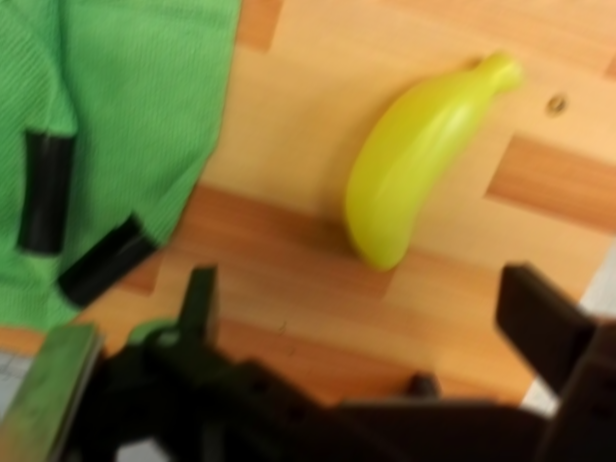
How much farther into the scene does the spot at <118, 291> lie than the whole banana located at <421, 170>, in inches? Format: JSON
{"estimate_in": 1.6}
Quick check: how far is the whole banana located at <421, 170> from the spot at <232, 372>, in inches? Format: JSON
{"estimate_in": 5.0}
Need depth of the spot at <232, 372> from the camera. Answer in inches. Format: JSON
{"estimate_in": 3.7}
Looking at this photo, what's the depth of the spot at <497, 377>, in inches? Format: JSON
{"estimate_in": 10.4}
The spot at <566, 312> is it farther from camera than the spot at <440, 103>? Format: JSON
{"estimate": false}
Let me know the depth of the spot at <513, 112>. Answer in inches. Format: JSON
{"estimate_in": 8.7}
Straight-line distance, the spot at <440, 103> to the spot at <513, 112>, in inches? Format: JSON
{"estimate_in": 1.9}
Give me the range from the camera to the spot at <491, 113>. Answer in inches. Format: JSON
{"estimate_in": 8.7}
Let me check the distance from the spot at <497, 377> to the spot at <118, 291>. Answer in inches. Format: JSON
{"estimate_in": 7.4}
